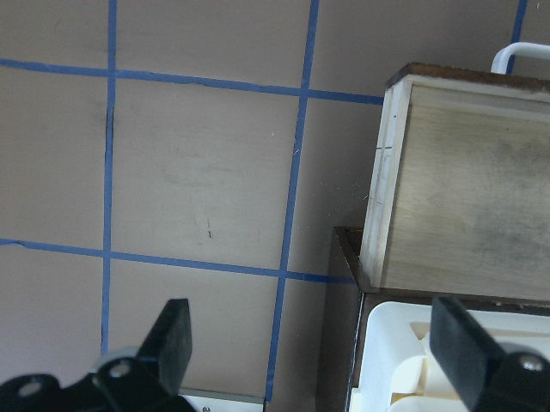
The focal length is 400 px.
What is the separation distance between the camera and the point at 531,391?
0.088 meters

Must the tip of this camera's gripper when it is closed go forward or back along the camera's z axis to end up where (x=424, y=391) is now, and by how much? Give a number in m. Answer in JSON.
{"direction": "forward", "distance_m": 0.094}

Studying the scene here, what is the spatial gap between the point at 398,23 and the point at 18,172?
0.515 meters

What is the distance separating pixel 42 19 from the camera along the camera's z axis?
1.597 ft

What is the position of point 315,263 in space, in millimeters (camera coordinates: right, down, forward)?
(46, 79, 534)

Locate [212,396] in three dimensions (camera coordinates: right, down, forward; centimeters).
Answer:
(-9.8, 27.3, 57.0)

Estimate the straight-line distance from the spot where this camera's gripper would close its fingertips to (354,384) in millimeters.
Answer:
213

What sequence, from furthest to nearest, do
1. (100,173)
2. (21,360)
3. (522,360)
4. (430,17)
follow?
(21,360)
(100,173)
(430,17)
(522,360)

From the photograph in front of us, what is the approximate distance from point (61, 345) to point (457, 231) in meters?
0.546

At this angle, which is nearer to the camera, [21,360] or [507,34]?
[507,34]

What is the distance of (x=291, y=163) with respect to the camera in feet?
1.674

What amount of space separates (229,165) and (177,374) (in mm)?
403

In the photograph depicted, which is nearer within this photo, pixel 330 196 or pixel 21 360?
pixel 330 196

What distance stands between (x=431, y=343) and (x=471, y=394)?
32mm

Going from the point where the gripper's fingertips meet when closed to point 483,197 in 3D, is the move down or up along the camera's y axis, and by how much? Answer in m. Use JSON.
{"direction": "up", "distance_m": 0.045}

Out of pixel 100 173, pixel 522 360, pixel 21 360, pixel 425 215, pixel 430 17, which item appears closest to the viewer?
pixel 522 360

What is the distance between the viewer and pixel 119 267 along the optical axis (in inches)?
21.46

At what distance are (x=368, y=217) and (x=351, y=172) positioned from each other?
0.127 m

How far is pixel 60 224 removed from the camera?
1.760 ft

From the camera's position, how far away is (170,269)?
54.3cm

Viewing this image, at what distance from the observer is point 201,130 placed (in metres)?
0.506

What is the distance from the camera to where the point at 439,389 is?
25.1 cm

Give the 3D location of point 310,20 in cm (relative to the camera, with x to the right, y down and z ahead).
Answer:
(3.5, -22.0, 47.7)

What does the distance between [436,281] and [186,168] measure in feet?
1.062

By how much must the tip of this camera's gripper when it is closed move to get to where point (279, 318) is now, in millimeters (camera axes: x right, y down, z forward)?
(-14, 117, 392)

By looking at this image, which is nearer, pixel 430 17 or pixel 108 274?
pixel 430 17

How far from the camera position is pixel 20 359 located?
0.578m
